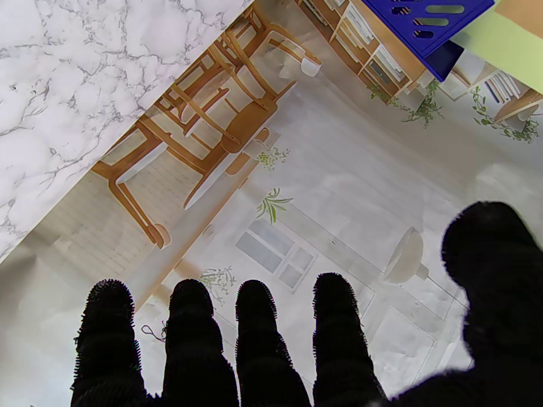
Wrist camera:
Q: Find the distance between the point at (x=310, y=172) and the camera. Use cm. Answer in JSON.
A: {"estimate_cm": 69.8}
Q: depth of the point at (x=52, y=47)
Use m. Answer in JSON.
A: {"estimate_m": 0.222}
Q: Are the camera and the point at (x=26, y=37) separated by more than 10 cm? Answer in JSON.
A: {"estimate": true}
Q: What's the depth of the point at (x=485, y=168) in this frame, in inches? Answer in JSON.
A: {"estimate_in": 32.4}
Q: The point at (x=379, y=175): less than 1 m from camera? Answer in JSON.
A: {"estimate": true}
